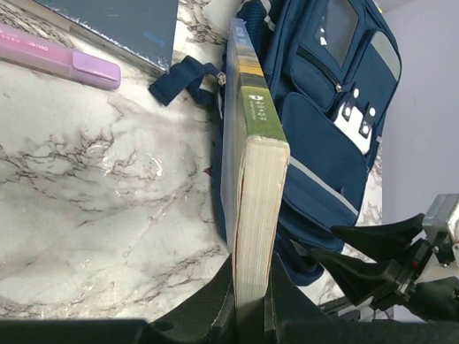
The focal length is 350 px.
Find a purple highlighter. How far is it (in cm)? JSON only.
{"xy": [12, 44], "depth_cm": 25.3}
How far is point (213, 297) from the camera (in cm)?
9.4
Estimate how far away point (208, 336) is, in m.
0.063
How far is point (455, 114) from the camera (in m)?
0.822
